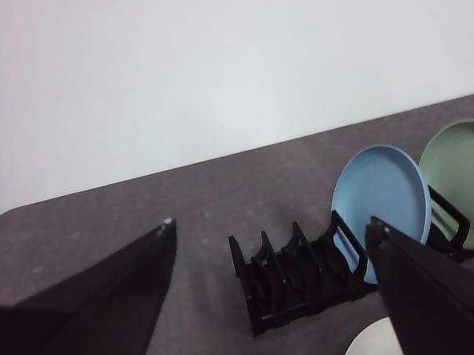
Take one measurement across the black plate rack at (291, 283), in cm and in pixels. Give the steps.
Physical span ≈ 12.3 cm
Edges: (293, 235), (315, 313)
Apparent span = √((315 − 293)² + (313 − 235)²) = 81 px
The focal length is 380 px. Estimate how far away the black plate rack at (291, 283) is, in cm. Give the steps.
Distance from the camera = focal length × physical span ÷ apparent span = 380 × 12.3 ÷ 81 = 57.7 cm
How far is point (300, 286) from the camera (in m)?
0.569
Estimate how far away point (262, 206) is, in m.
0.755
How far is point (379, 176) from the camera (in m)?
0.595
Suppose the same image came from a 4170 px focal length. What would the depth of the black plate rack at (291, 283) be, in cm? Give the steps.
Distance from the camera = focal length × physical span ÷ apparent span = 4170 × 12.3 ÷ 81 = 633.2 cm
